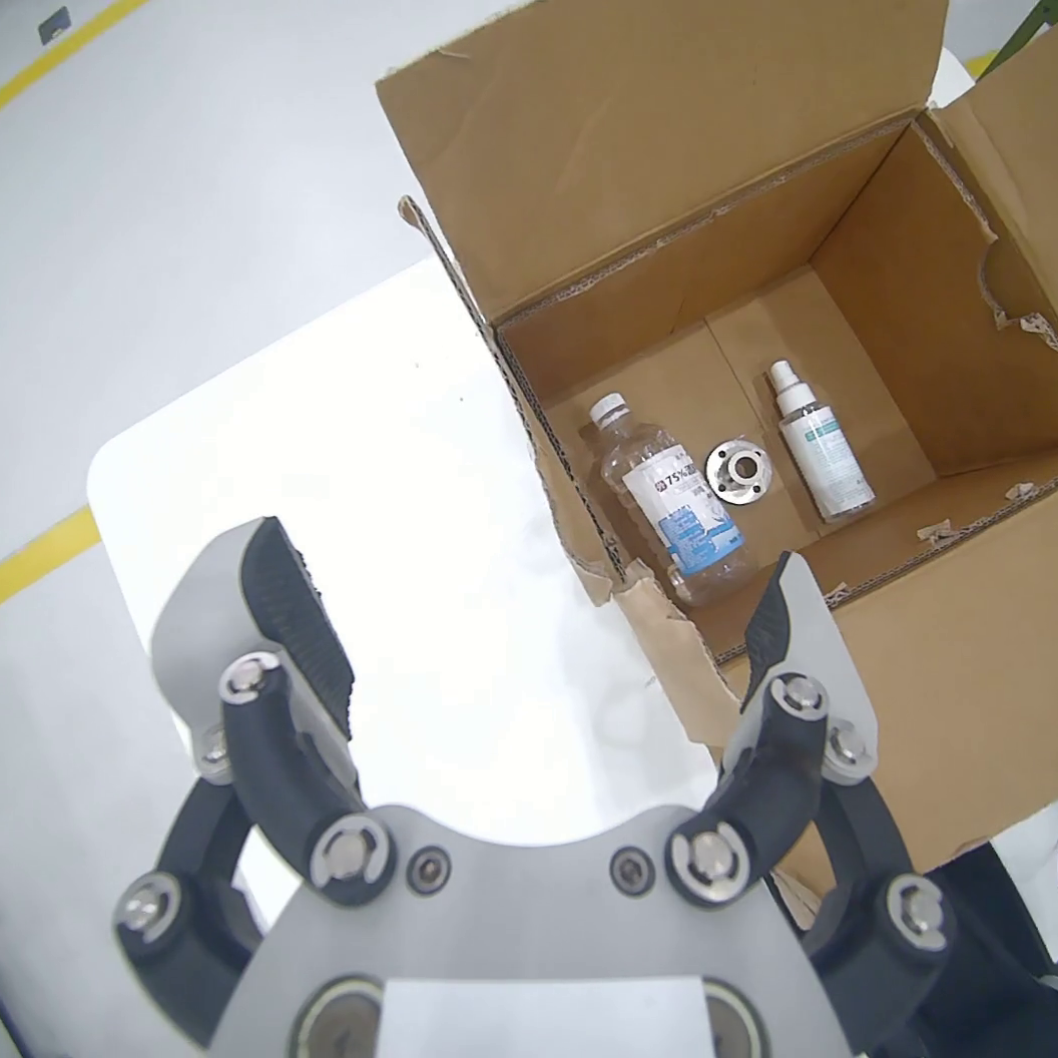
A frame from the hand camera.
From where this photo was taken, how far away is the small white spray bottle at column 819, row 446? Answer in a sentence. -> From the viewpoint of this photo, the small white spray bottle at column 819, row 446 is 37.9 cm away.
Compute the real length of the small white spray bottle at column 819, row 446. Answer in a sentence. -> The actual length of the small white spray bottle at column 819, row 446 is close to 13.9 cm.
